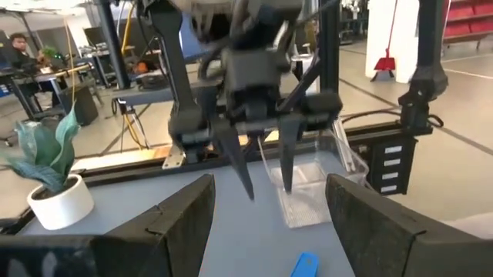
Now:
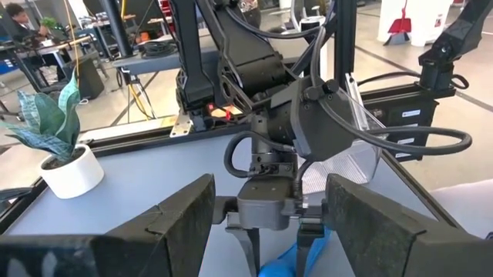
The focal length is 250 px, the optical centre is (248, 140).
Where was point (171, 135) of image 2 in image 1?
[163, 167]
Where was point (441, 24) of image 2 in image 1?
hidden
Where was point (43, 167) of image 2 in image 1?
[33, 197]
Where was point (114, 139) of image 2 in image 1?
[106, 169]
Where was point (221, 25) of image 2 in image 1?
moved
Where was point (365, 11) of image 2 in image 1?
[352, 49]
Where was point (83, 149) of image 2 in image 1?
[75, 179]
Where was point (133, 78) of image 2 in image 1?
[129, 108]
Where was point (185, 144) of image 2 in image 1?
[177, 175]
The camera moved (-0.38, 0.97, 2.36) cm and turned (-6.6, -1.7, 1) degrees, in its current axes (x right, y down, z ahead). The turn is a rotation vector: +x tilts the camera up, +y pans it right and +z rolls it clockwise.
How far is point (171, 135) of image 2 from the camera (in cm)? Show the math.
Match in image 1: (163, 167)
Lens distortion: small
With the camera's turn undone = (163, 167) rotated by (6.6, 1.7, -1) degrees = (172, 139)
Shift in y = 139 − 135 = 4 px, too small to triangulate
Depth ≈ 63.0 cm
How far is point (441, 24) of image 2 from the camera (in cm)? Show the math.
Match in image 1: hidden, so can't triangulate
Depth ≈ 322.9 cm
